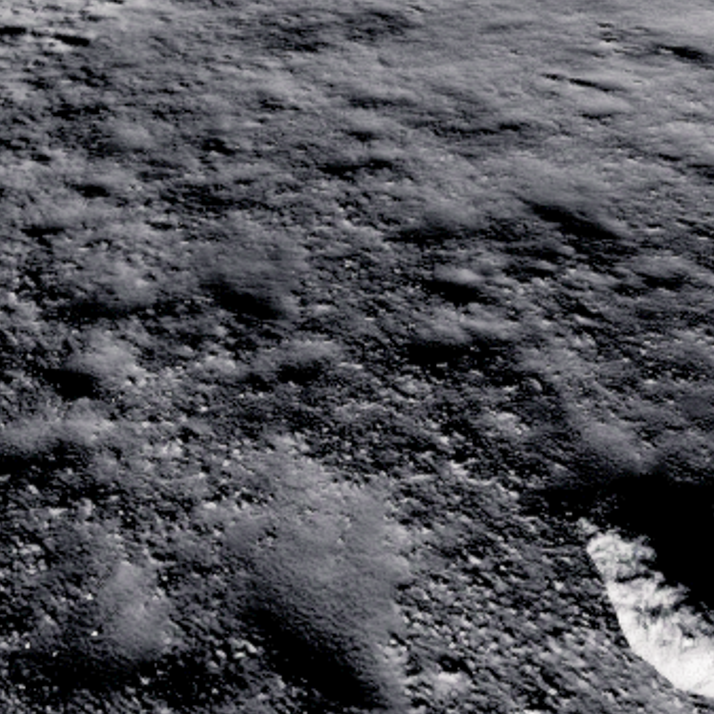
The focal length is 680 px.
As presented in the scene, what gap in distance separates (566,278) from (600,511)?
3076 mm

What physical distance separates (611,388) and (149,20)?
1407cm

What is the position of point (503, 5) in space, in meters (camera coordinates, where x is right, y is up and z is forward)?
(3.12, 7.43, 13.71)

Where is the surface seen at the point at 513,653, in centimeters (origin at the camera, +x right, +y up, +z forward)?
(108, -199, 465)

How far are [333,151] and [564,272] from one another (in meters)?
4.32

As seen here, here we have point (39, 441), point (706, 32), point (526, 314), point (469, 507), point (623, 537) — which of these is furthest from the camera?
point (706, 32)

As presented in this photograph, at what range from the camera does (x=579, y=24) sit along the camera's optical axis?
41.4ft

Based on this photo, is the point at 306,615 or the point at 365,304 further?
the point at 365,304

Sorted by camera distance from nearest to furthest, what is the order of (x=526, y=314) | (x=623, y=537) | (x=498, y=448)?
(x=623, y=537) → (x=498, y=448) → (x=526, y=314)

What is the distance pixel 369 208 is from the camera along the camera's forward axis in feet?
29.3

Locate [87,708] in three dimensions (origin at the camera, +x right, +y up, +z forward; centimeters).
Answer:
(-178, -234, 481)

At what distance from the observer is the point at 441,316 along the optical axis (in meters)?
7.25

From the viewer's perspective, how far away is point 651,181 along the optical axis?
874cm

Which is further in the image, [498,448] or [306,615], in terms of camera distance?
[498,448]

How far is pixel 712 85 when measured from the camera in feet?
34.1

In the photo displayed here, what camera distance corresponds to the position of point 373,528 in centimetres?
547

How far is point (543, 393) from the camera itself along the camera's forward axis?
630 cm

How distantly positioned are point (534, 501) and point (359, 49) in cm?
1042

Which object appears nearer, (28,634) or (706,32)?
(28,634)

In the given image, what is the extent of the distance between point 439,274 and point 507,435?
2.47 meters

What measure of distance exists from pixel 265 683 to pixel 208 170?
751cm

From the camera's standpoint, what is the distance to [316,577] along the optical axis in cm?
525

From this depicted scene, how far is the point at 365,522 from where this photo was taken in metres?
5.52
